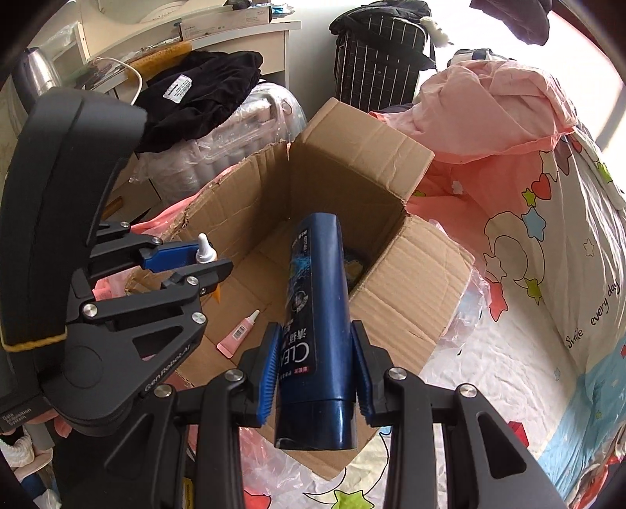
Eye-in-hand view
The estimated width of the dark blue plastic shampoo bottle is 3.1 cm.
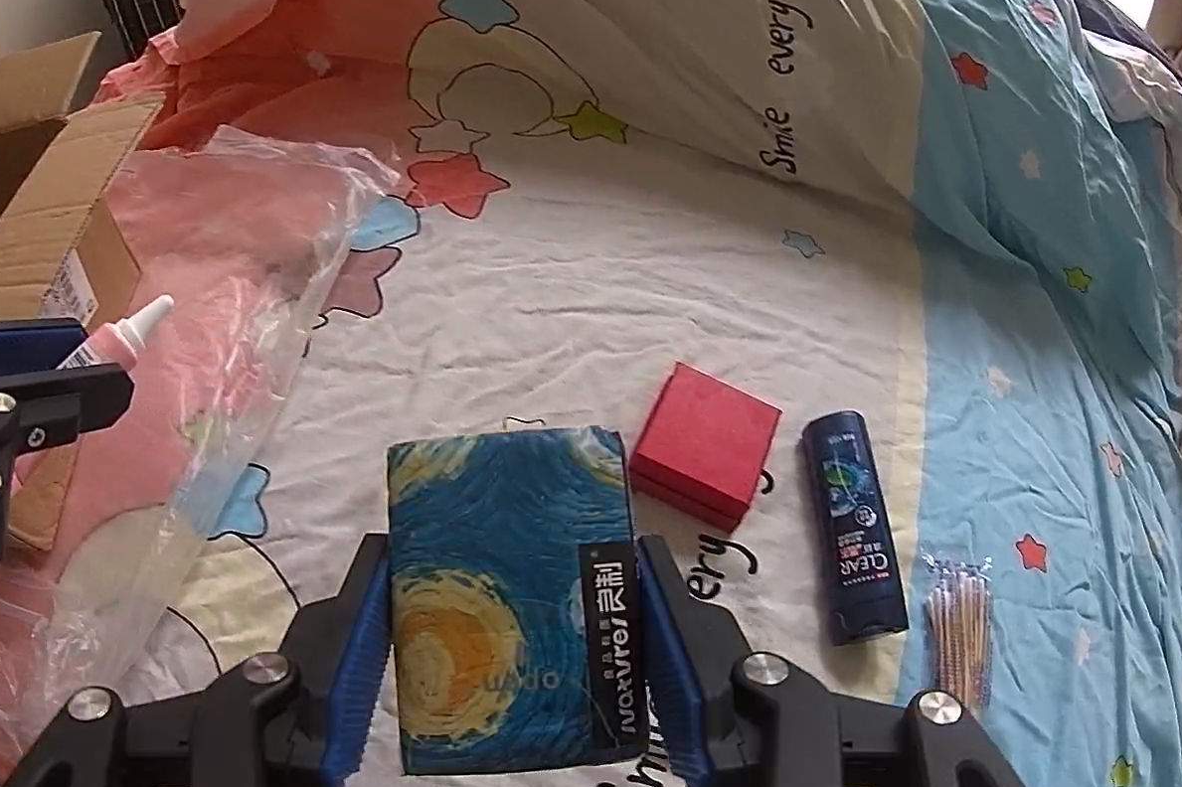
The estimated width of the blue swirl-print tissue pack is 4.2 cm.
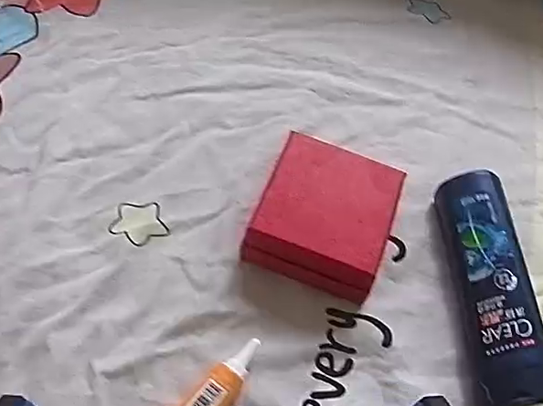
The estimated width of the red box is 6.8 cm.
